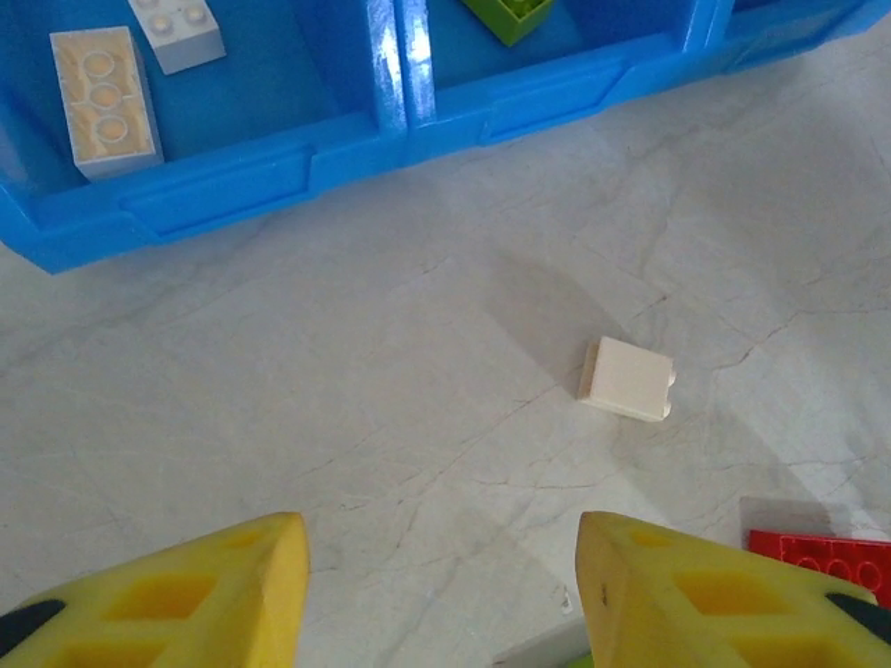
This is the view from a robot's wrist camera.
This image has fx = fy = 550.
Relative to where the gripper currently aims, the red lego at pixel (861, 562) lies 7.8 in to the right and 5.3 in down.
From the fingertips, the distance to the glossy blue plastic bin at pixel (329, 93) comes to 9.7 in.
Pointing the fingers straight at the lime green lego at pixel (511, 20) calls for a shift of 1.5 in to the right and 3.8 in up.
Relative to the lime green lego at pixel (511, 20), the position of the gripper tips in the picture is lower.
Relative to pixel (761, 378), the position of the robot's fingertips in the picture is lower.
